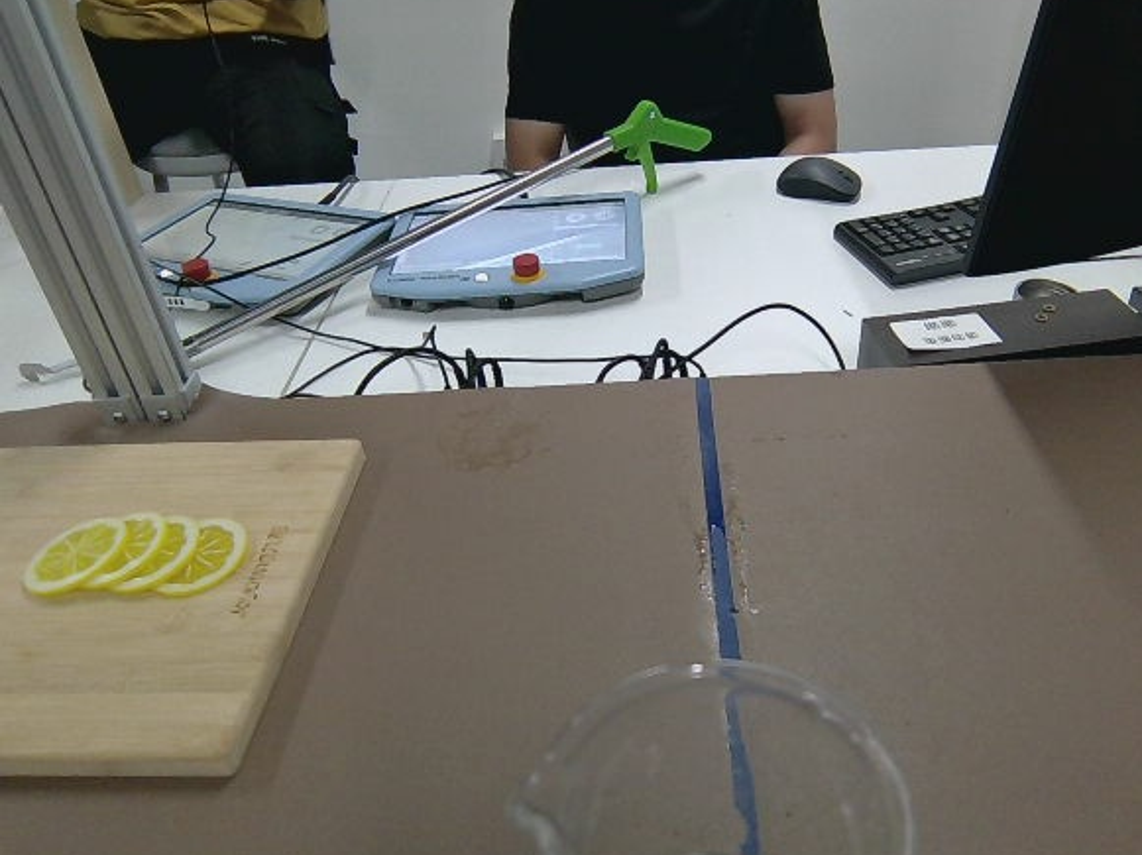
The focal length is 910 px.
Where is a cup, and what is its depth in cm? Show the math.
Location: (732, 785)
Edge pixels: (527, 779), (901, 779)
Size in the image = 901 − 527 = 374 px
True size ≈ 16.8 cm
Depth = focal length × true size ÷ size in the image = 910 × 16.8 ÷ 374 = 40.9 cm
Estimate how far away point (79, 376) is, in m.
0.91
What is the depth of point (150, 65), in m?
1.53
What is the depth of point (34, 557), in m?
0.53
